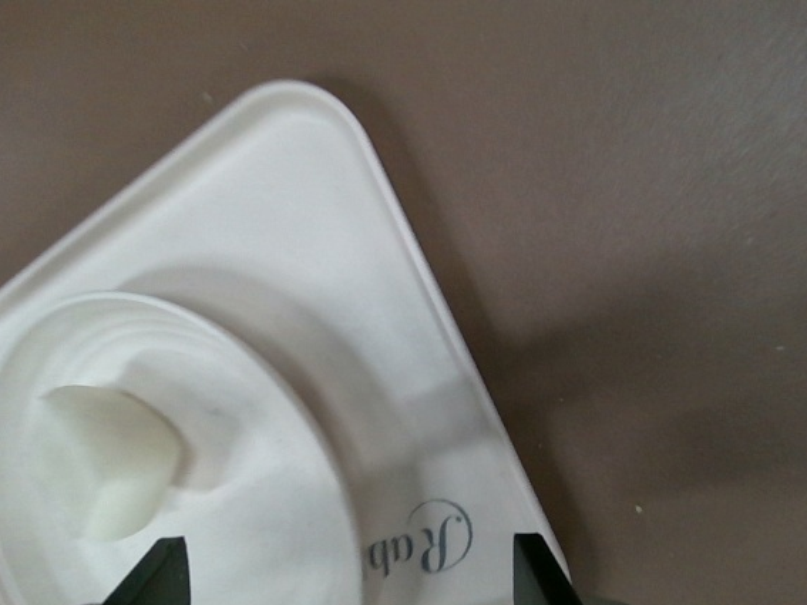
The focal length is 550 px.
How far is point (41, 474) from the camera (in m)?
0.224
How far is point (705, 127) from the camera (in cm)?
16.0
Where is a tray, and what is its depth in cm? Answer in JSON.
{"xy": [285, 185], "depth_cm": 21.2}
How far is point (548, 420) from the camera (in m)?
0.193
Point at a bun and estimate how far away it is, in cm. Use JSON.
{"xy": [114, 456], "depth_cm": 22.3}
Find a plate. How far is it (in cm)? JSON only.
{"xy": [256, 570], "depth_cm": 24.8}
